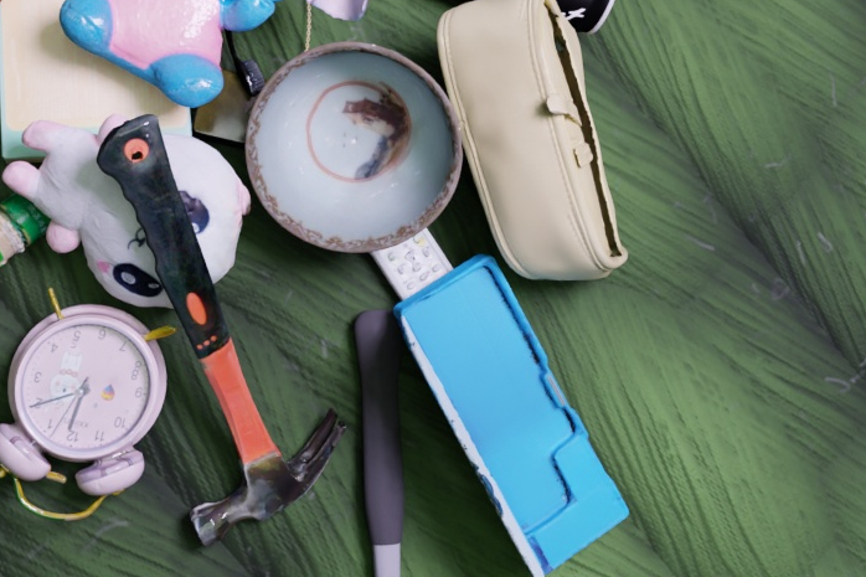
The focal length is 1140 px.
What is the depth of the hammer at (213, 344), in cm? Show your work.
Opposite edges: (155, 117), (262, 519)
True span across the view: about 29.6 cm
Apparent span = sqrt((262 - 155)^2 + (519 - 117)^2) = 416 px
Depth = focal length * true span / apparent span = 1140 * 29.6 / 416 = 81.1 cm
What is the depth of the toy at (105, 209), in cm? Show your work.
Opposite edges: (7, 186), (245, 186)
True span across the view: about 17.6 cm
Apparent span = 245 - 7 = 238 px
Depth = focal length * true span / apparent span = 1140 * 17.6 / 238 = 84.3 cm
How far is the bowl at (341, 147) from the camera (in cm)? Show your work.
Opposite edges: (245, 147), (461, 147)
True span across the view: about 16.6 cm
Apparent span = 461 - 245 = 216 px
Depth = focal length * true span / apparent span = 1140 * 16.6 / 216 = 87.6 cm
